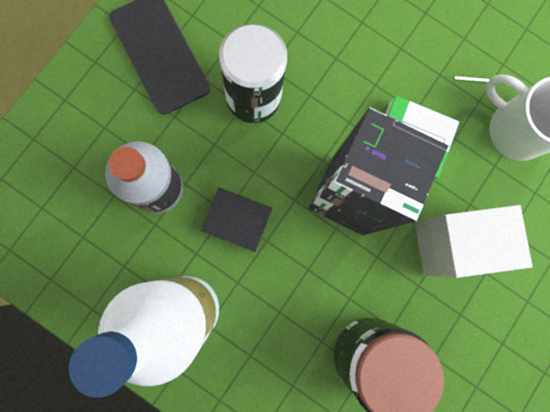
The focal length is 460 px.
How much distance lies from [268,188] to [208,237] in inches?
3.61

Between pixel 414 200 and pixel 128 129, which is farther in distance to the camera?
pixel 128 129

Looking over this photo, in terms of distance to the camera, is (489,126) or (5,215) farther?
(489,126)

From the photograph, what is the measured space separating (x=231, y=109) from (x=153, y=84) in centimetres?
10.1

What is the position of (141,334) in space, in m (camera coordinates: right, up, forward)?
(-0.079, -0.076, 0.276)

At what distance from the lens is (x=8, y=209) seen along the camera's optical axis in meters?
0.538

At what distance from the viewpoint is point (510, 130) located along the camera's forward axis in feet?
1.748

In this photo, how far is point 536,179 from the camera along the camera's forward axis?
57.1 cm

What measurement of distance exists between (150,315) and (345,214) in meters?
0.237

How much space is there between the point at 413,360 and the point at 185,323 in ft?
0.718

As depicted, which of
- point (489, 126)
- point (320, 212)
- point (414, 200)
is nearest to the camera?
point (414, 200)

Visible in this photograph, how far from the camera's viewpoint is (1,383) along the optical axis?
66.2 centimetres

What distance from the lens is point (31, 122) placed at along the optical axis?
1.811ft

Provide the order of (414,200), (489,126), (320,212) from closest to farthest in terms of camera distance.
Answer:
(414,200), (320,212), (489,126)

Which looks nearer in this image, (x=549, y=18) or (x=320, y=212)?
(x=320, y=212)

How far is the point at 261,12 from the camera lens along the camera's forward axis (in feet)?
1.911

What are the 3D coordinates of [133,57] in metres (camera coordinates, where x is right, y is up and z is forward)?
(-0.170, 0.179, 0.559)

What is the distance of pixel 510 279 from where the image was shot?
0.554 meters

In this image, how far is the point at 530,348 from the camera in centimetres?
54.5

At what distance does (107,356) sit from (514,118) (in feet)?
1.600

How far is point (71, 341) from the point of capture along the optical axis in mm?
523

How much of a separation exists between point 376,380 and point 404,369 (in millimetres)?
27

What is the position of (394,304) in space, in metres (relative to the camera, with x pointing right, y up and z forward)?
(0.140, -0.115, 0.544)
